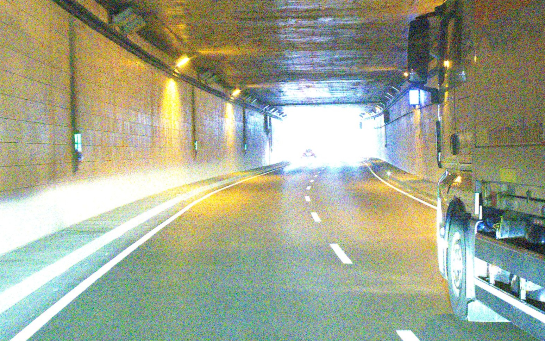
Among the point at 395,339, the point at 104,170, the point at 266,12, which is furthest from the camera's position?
the point at 266,12

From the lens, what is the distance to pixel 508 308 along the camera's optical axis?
29.1 feet

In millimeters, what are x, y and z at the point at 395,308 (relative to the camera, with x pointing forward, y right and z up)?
(11413, 1158, -1294)

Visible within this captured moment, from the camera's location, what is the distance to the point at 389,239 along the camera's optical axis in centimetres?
1996

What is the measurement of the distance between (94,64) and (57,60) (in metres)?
3.97

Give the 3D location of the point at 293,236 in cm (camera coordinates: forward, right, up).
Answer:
(2021, 35, -110)

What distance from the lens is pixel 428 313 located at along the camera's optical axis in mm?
11159

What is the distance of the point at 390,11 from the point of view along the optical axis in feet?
94.6

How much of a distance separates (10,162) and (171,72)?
71.2 feet

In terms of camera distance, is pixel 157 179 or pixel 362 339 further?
pixel 157 179

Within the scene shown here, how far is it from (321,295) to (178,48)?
2593 centimetres

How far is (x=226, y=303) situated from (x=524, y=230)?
11.7 ft

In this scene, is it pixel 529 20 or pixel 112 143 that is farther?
pixel 112 143

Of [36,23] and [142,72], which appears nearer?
[36,23]

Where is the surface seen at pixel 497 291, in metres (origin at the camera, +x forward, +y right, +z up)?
(9.26, 1.72, -0.92)

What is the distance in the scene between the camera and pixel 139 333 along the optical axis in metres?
9.80

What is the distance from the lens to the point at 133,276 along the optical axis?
13887 mm

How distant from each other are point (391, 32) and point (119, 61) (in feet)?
36.5

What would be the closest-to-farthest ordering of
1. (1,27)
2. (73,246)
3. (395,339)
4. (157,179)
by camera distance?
(395,339)
(1,27)
(73,246)
(157,179)

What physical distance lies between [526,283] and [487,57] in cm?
182

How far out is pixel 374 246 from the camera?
727 inches

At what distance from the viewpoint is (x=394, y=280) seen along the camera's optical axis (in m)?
13.8

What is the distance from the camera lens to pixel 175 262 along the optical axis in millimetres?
15592
